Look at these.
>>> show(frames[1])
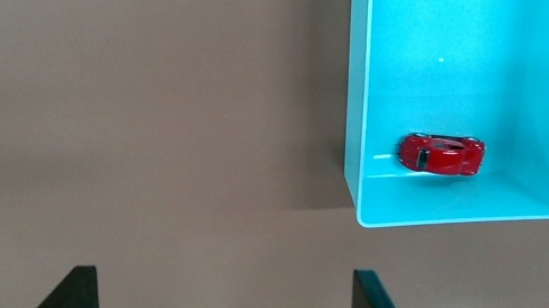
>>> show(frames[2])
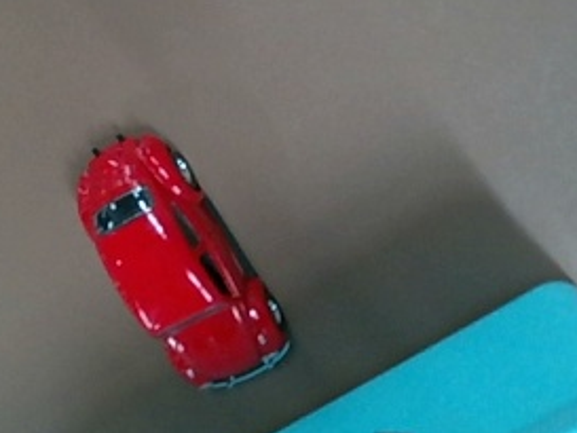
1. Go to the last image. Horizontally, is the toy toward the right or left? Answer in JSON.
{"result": "left"}
